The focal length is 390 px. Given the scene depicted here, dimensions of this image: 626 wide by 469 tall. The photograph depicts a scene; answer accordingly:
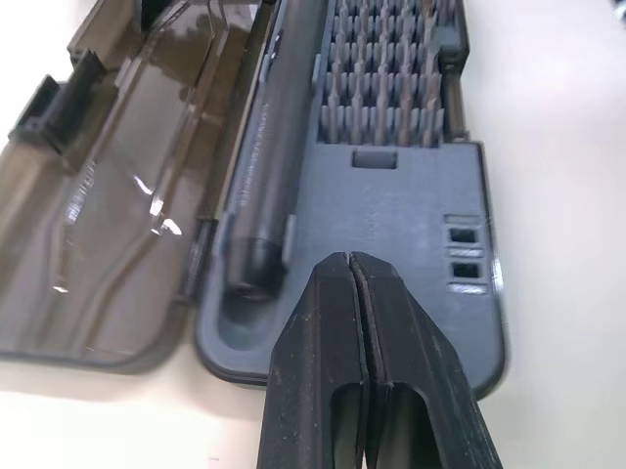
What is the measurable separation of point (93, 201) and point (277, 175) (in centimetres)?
7.3

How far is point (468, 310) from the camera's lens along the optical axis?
0.316 ft

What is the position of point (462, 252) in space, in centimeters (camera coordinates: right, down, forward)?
(4.0, 0.5, 10.4)

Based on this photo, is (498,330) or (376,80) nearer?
(498,330)

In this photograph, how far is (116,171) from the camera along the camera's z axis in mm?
142

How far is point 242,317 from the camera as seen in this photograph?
102 mm

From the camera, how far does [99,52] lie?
0.564 feet

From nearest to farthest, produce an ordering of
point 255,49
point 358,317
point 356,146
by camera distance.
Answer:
point 358,317
point 356,146
point 255,49

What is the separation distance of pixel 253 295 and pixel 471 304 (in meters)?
0.06

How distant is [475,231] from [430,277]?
0.79 inches

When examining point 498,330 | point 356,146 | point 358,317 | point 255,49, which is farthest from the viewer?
point 255,49

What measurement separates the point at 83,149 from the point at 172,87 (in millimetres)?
43

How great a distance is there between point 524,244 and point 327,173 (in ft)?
0.22

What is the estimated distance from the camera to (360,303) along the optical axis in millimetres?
71

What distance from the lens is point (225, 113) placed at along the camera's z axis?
15.2cm

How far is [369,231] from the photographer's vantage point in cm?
11.0

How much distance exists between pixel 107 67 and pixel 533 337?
19.5 centimetres

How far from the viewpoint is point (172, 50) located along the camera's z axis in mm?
172

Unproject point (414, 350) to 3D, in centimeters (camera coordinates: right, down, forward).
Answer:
(1.6, 1.8, 6.1)

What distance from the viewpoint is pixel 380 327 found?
0.06 m

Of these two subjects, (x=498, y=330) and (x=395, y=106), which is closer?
(x=498, y=330)

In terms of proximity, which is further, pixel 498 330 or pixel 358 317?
pixel 498 330

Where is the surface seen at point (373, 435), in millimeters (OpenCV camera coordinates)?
(9, 31, 60)
